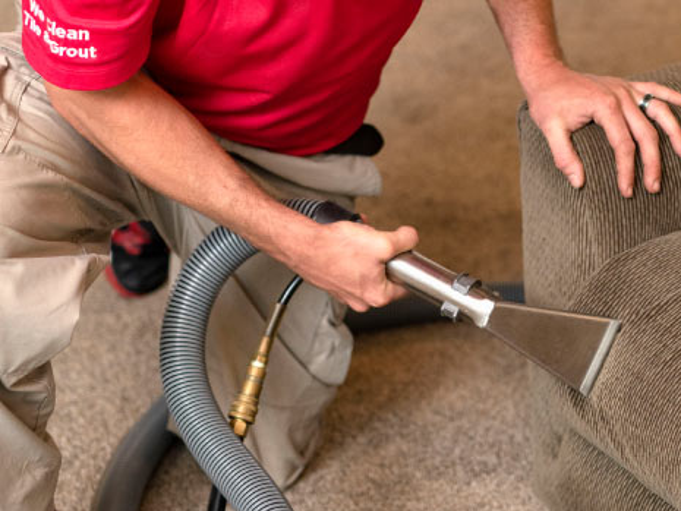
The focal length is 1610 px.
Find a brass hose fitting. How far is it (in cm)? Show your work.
Location: (255, 378)
Edges: (236, 434), (280, 303)
Size in pixels = √((280 − 236)² + (434 − 303)²) = 138 px
Physical size ≈ 17.5 cm
Depth = focal length × physical size ÷ size in pixels = 1610 × 17.5 ÷ 138 = 204.2 cm
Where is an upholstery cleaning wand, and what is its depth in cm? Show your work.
Location: (505, 318)
Edges: (318, 215), (602, 365)
Size in pixels = √((602 − 318)² + (365 − 215)²) = 321 px
Physical size ≈ 37.5 cm
Depth = focal length × physical size ÷ size in pixels = 1610 × 37.5 ÷ 321 = 188.1 cm
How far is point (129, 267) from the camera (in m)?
2.803
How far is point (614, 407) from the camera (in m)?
1.886
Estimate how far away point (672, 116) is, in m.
2.031
